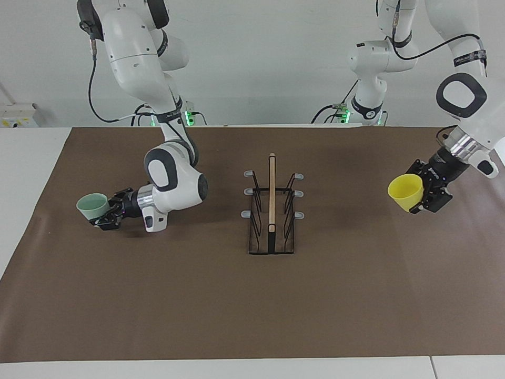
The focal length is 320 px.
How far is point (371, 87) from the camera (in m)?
1.210
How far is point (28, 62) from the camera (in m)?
1.653
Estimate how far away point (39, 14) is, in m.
1.458
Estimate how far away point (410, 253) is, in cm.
94.8
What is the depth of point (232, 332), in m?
0.819
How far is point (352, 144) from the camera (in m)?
1.207
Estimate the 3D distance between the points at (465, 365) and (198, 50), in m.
1.643
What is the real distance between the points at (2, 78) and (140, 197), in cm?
149.6
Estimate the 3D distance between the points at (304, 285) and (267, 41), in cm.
124.7
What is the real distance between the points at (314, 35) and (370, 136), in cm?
70.0
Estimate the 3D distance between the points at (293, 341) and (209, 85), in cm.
145.3
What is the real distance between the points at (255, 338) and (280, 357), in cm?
7.6
